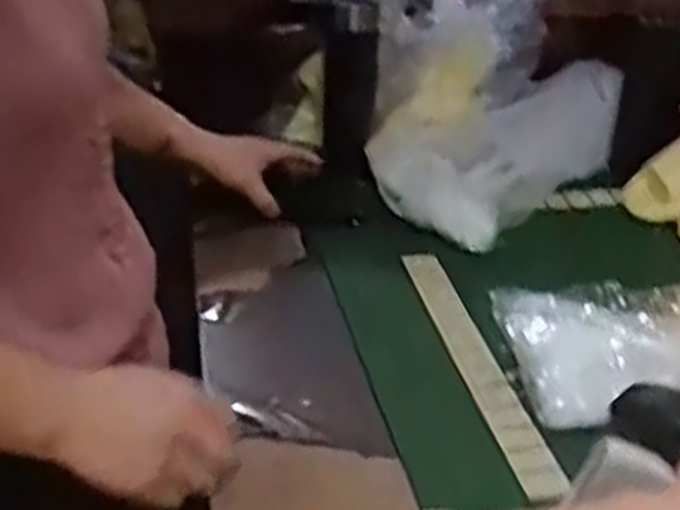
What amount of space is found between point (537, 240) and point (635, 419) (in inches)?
29.82

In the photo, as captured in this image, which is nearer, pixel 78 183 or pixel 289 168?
pixel 78 183

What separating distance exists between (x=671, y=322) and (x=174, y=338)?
52.8 cm

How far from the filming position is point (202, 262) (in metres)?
1.294

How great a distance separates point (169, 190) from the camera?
1123 mm

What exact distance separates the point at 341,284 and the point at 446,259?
129 mm

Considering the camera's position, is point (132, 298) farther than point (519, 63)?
No

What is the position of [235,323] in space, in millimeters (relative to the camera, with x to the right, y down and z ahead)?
(-107, 71, 1099)

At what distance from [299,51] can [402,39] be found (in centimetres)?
16.8

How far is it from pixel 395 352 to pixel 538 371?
446 millimetres

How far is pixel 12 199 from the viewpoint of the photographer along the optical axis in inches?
31.93

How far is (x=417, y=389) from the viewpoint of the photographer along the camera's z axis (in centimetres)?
140.9

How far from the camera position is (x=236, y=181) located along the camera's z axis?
1.195m

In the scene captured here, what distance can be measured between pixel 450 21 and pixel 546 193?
0.246 m

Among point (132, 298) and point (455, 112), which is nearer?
point (132, 298)

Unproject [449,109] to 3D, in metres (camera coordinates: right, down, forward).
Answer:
(0.136, -0.180, 1.326)

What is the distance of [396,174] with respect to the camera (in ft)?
4.296

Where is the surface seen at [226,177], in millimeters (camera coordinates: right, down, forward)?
(-129, -88, 1222)

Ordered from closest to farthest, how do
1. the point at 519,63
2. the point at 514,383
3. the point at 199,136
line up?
the point at 514,383, the point at 199,136, the point at 519,63

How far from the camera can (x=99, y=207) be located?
87.0 centimetres

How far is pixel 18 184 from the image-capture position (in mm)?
807

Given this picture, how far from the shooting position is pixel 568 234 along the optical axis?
1.275m

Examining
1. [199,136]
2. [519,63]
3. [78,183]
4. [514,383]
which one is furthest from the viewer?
[519,63]
